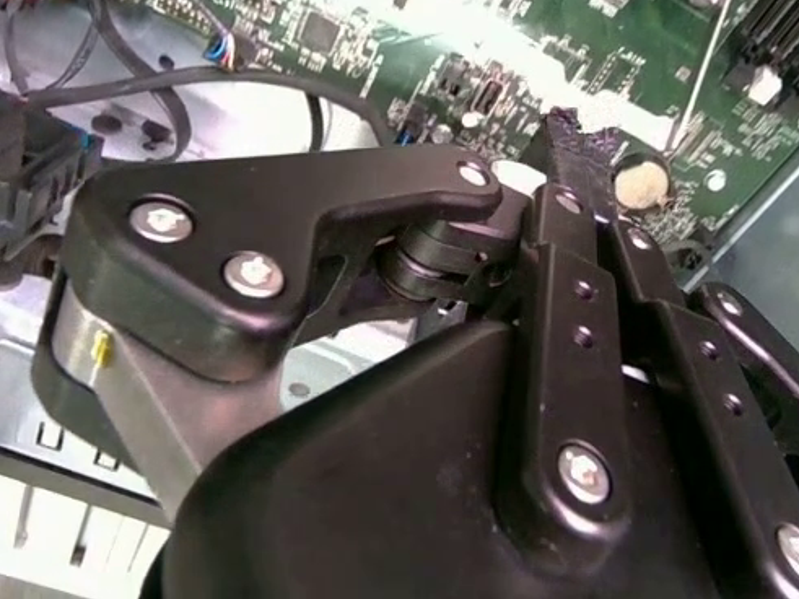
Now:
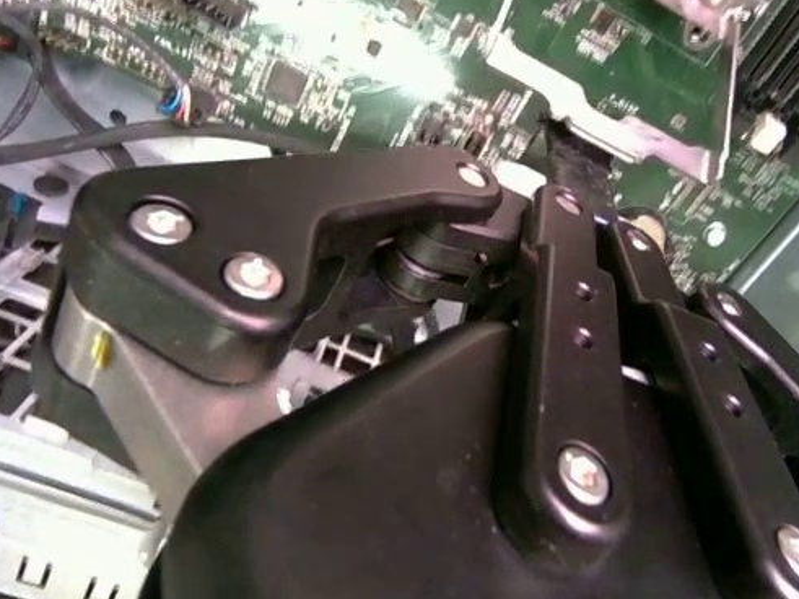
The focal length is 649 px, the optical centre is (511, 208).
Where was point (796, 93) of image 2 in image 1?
[795, 48]
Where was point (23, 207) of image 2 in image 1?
[90, 142]
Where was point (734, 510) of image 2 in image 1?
on the gripper
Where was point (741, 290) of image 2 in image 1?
[739, 234]
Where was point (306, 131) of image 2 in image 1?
[338, 77]
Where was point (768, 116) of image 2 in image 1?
[766, 70]
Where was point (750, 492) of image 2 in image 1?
on the gripper
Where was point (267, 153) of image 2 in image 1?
[302, 98]
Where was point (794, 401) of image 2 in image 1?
on the gripper
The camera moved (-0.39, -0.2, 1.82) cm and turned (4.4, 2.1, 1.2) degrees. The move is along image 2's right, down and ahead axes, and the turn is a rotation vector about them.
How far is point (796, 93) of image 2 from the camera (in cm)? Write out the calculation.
Match in image 1: (795, 48)
Lens distortion: small
Without the rotation = (795, 48) rotated by (-4.4, -2.1, -1.2) degrees = (760, 97)
Parallax in x = 760 - 796 = -36 px
Pixels from centre = 760 - 511 = 249 px
Depth = (focal length · move right - pixels from centre · move ahead) / parallax = (649 · (-0.39) - 249 · 1.82) / (-36) = (-253.11 - 453.18) / (-36) = -706.29 / (-36) = 19.6 cm
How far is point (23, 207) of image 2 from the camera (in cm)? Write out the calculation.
Match in image 1: (90, 142)
Lens distortion: small
Without the rotation = (90, 142) rotated by (-4.4, -2.1, -1.2) degrees = (57, 200)
Parallax in x = 57 - 23 = 34 px
Pixels from centre = 57 - 511 = -454 px
Depth = (focal length · move right - pixels from centre · move ahead) / parallax = (649 · (-0.39) - (-454) · 1.82) / 34 = (-253.11 - (-826.28)) / 34 = 573.17 / 34 = 16.9 cm
